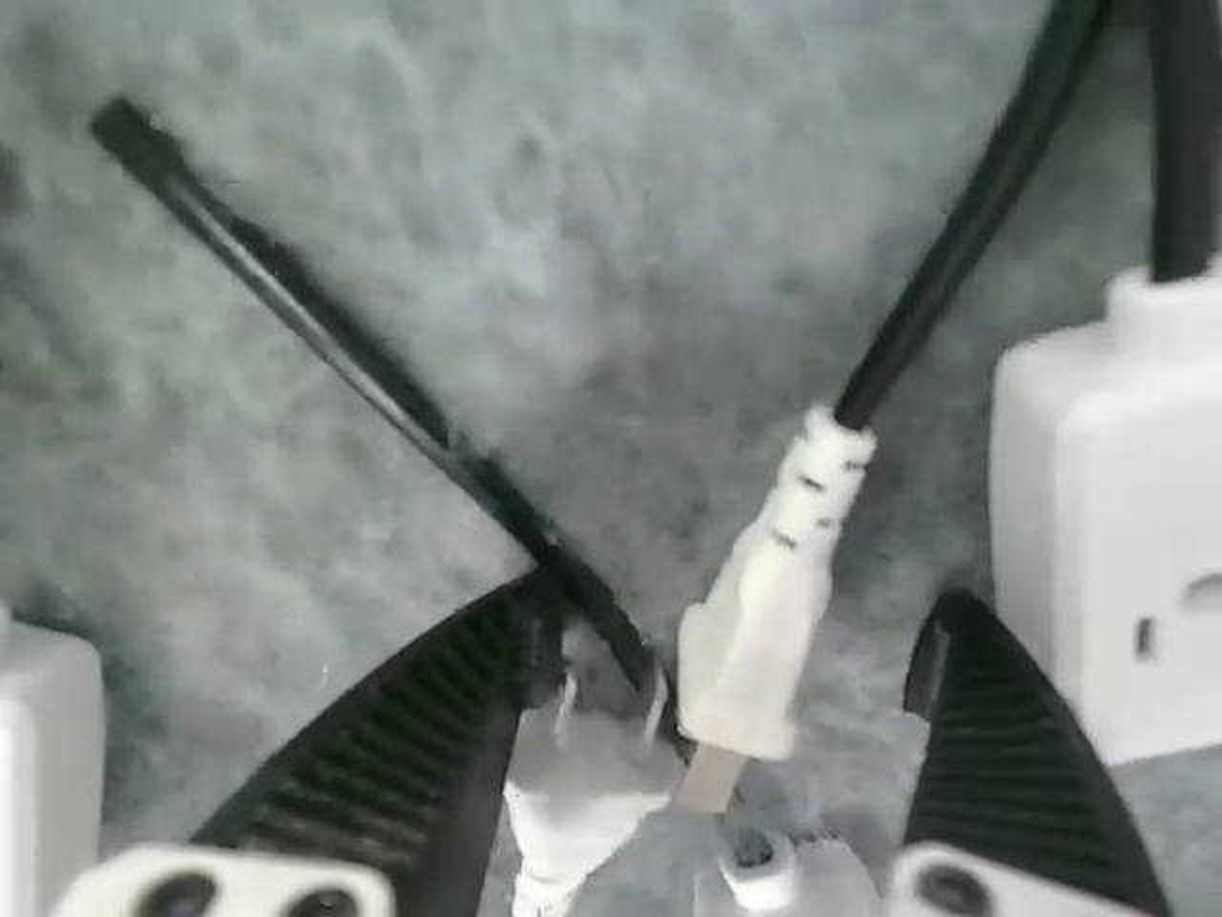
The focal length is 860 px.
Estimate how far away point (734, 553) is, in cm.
11.4
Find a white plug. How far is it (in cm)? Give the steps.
Position in the image: (745, 640)
Endpoints: (710, 596), (817, 624)
Size in pixels = √((817 - 710)² + (624 - 596)²) = 111 px
Physical size ≈ 1.4 cm
Distance = focal length · physical size / size in pixels = 860 · 1.4 / 111 = 10.8 cm
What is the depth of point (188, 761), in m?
0.134
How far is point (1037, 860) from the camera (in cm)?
7.8
